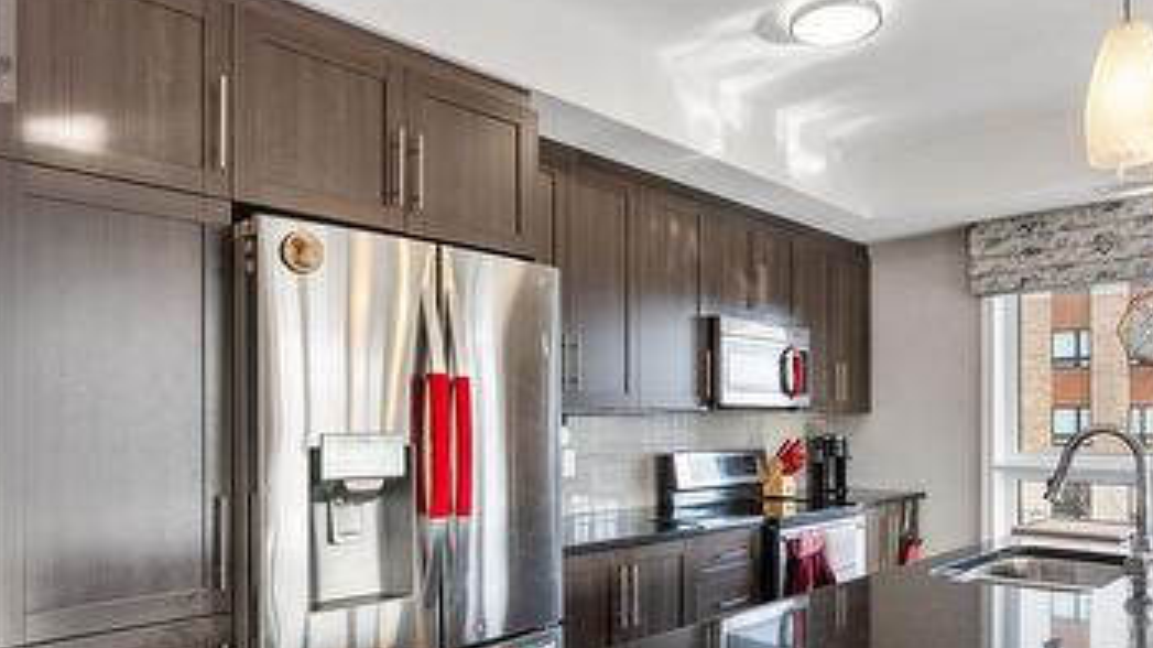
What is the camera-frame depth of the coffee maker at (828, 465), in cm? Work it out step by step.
Edges: (829, 432), (828, 506)
True span across the line of sight: about 39.9 cm
Span in the image = sqrt((829 - 828)^2 + (506 - 432)^2) = 74 px
Focal length: about 850 px
Distance = focal length * true span / span in the image = 850 * 39.9 / 74 = 458.3 cm
